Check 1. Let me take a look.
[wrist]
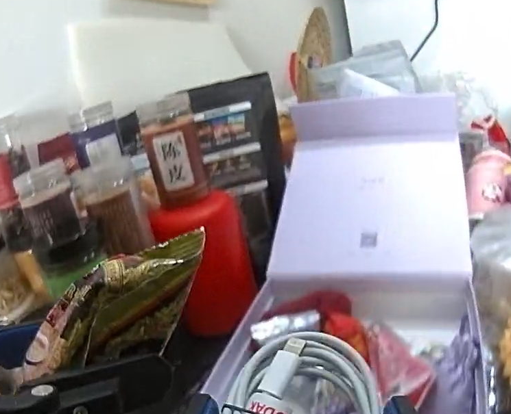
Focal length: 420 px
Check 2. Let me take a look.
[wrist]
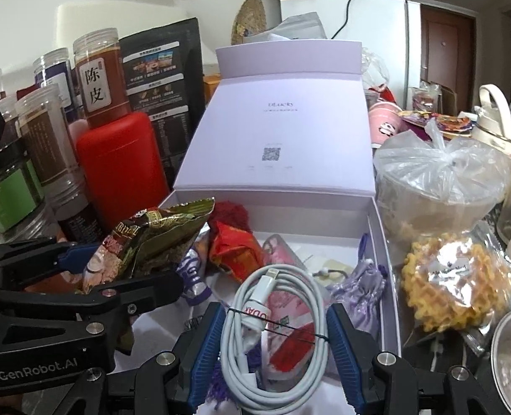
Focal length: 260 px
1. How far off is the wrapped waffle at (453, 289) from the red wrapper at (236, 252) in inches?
7.0 inches
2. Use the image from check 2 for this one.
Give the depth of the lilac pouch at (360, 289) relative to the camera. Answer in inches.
5.9 inches
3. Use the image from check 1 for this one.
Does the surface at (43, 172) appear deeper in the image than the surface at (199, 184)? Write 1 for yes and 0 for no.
0
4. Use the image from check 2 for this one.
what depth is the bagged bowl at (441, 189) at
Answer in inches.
7.1 inches
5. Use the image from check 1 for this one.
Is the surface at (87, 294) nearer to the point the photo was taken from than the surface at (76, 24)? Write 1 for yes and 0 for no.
1
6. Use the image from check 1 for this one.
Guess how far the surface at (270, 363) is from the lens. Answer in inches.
4.9 inches
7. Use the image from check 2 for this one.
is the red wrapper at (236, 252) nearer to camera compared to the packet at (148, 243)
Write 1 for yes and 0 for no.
0
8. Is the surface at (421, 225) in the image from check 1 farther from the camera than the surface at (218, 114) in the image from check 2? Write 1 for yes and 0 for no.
1
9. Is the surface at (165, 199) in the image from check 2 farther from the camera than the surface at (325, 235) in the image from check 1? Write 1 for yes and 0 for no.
0
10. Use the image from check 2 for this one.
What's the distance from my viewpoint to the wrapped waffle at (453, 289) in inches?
5.7 inches
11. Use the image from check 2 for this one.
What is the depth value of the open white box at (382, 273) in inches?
6.2 inches
